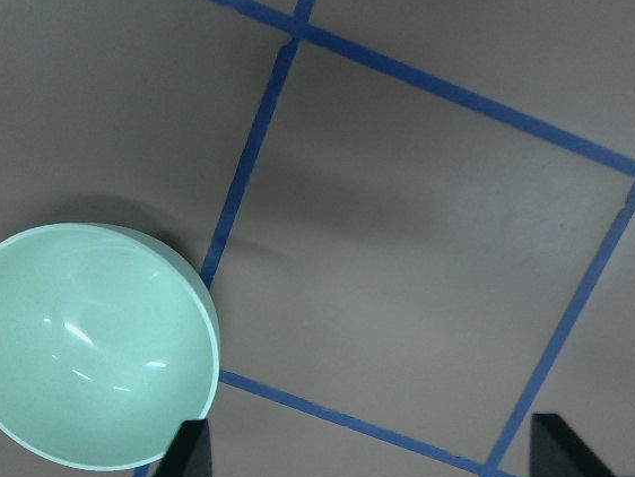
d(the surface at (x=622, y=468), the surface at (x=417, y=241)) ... 22.3 centimetres
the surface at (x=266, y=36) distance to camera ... 31.5 centimetres
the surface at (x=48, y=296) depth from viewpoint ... 33.7 centimetres
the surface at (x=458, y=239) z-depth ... 33.6 centimetres
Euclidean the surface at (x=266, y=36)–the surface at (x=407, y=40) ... 8.4 centimetres
